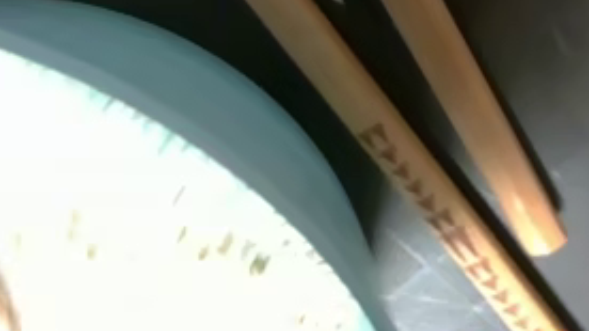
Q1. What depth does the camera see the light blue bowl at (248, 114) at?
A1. The depth is 0.099 m.

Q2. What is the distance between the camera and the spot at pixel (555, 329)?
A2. I'd say 0.118 m.

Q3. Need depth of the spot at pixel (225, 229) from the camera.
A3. 0.109 m.

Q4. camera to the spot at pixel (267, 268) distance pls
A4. The depth is 0.111 m.

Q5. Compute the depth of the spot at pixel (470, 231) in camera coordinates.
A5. 0.110 m from the camera.

